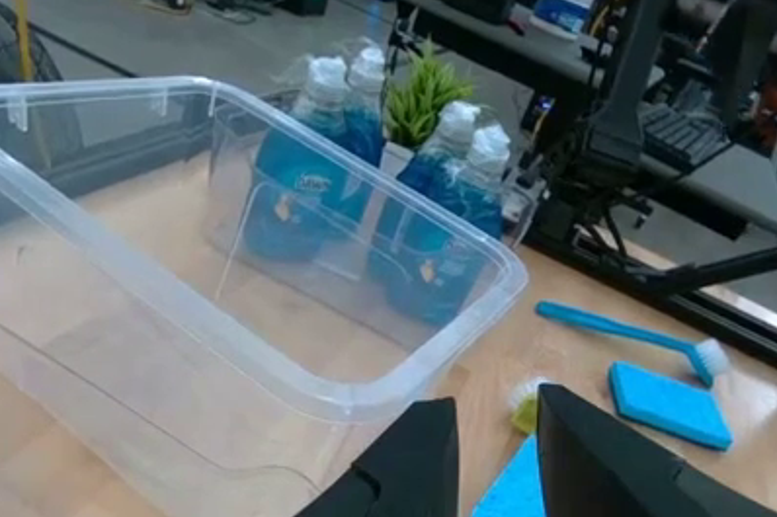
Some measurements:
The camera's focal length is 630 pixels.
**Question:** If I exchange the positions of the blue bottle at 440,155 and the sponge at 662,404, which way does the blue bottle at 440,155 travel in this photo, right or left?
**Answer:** right

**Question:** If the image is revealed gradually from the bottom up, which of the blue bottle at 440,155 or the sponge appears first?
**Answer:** the sponge

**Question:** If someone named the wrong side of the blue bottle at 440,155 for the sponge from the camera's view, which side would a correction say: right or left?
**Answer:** right

